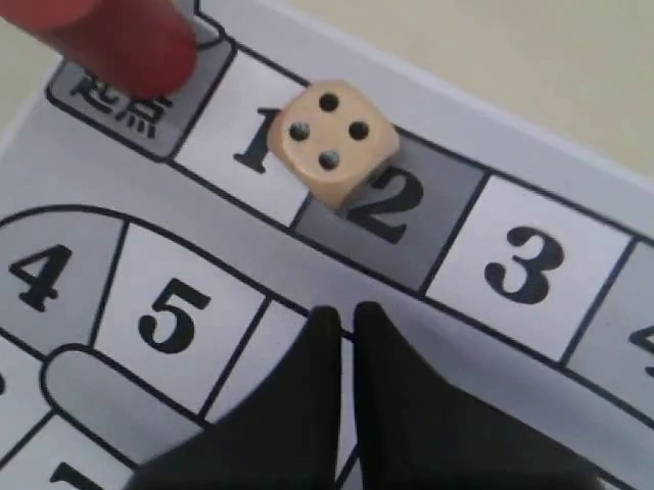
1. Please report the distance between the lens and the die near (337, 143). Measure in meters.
Looks like 0.136 m.
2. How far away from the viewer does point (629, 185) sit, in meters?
0.155 m from the camera.
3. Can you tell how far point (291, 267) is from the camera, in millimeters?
Somewhere near 161 mm.
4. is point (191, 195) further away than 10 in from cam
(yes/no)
No.
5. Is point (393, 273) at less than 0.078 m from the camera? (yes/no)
No.
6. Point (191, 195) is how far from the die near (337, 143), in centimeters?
Roughly 5.8 cm.
